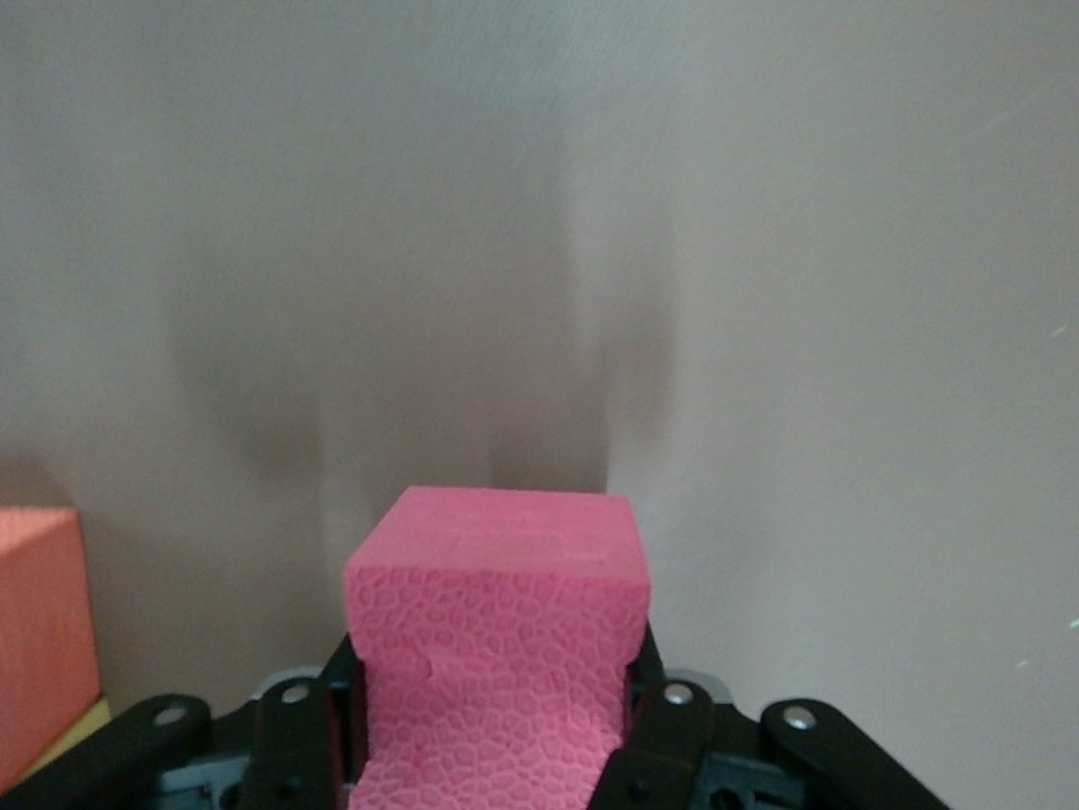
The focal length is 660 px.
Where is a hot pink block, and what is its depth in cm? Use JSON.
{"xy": [496, 599], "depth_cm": 12.3}
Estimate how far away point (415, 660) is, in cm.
12.6
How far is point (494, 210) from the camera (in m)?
0.183
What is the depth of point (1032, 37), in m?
0.179
